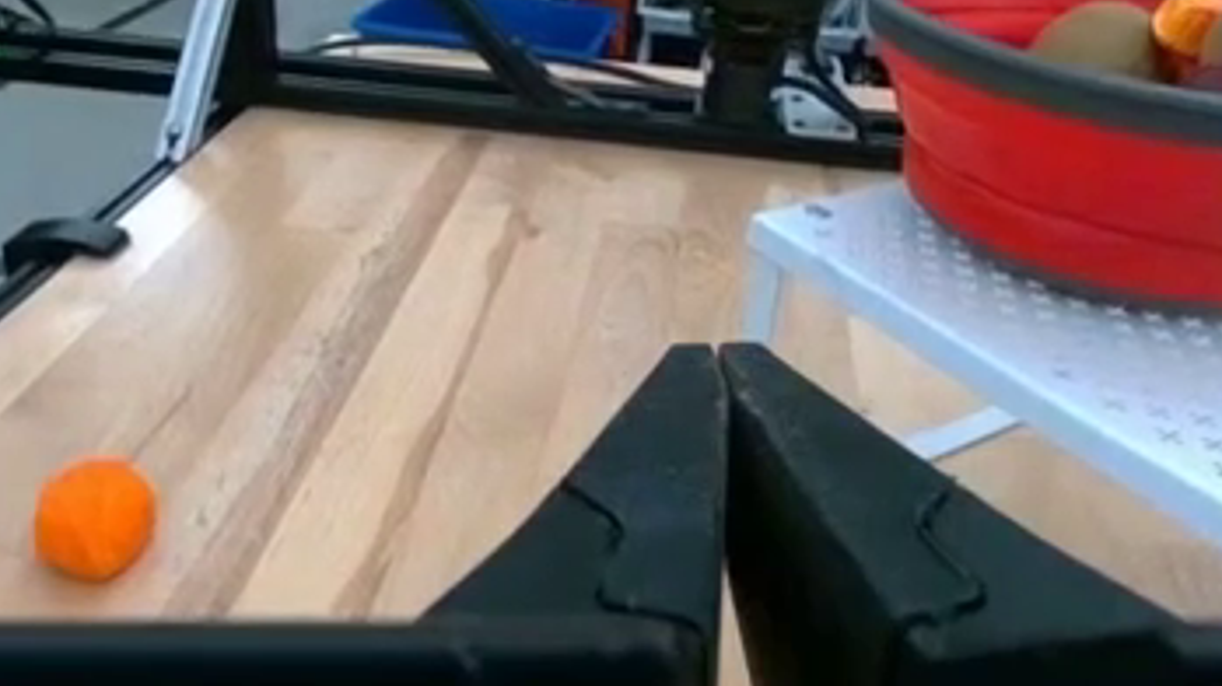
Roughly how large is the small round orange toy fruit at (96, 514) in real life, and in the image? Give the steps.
Physical size ≈ 4.2 cm
Opposite edges: (96, 460), (96, 579)
Apparent size = 579 - 460 = 119 px
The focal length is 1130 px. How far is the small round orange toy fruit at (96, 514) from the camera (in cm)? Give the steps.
Distance from the camera = focal length * physical size / apparent size = 1130 * 4.2 / 119 = 39.9 cm
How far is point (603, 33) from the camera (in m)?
2.576
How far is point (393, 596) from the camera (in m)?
0.404
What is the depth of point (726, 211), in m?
0.721
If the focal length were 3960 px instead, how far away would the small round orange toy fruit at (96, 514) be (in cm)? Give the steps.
Distance from the camera = focal length * physical size / apparent size = 3960 * 4.2 / 119 = 139.8 cm
